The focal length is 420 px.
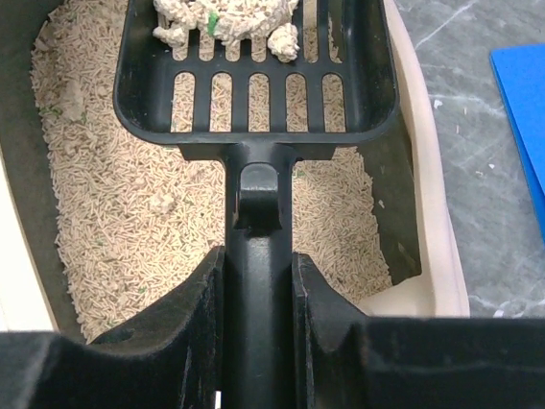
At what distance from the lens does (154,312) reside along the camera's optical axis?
93mm

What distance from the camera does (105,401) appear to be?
0.05 m

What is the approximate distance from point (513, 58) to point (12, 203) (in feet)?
1.43

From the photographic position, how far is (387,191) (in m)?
0.31

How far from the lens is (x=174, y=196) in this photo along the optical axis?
0.30m

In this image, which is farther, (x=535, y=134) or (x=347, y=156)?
(x=535, y=134)

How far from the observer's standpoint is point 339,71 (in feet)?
0.58

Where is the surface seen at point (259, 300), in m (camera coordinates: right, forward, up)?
(-0.004, 0.121, -0.028)

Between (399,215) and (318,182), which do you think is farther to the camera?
(318,182)

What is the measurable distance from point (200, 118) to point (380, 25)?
80mm

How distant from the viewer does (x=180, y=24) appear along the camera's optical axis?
176 millimetres

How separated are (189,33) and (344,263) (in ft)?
0.68

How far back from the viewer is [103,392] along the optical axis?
1.84 inches

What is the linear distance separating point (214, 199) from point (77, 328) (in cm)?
12.7

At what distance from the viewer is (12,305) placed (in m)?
0.20

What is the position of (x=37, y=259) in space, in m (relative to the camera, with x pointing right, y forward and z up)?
(-0.144, 0.258, -0.034)

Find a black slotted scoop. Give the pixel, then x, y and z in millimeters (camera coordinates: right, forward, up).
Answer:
(244, 146), at (-9, 139, 19)

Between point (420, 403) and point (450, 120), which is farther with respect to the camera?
point (450, 120)
